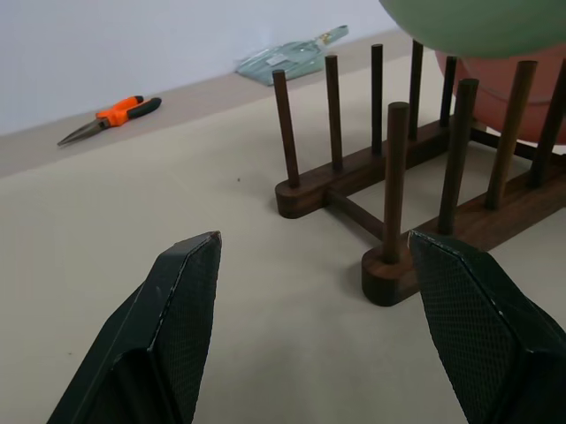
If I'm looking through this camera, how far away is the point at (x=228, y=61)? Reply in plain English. About 624 mm from the camera.
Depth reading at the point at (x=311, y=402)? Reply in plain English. Estimated at 130 mm.
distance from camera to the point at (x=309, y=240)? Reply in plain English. Around 219 mm.
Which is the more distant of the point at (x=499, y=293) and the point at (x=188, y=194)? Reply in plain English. The point at (x=188, y=194) lies farther out.
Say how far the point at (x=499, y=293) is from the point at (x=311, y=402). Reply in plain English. Just about 89 mm.
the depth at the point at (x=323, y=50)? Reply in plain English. Looks like 578 mm.
